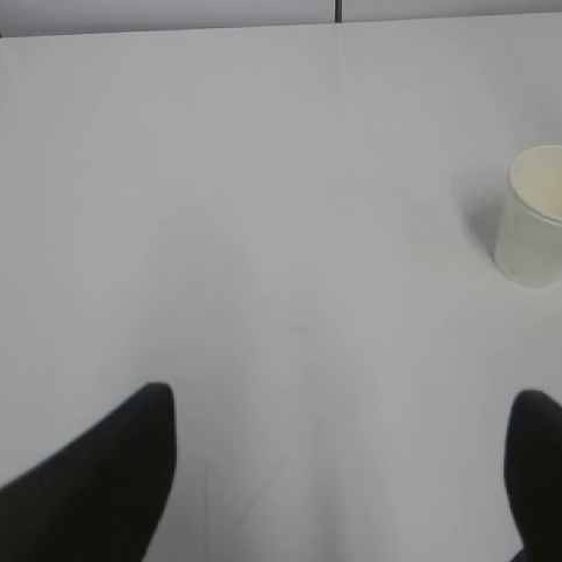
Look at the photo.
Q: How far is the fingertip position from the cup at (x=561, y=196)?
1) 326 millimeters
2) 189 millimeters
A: 1)
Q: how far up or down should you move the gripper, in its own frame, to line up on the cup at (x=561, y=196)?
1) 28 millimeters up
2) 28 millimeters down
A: 2)
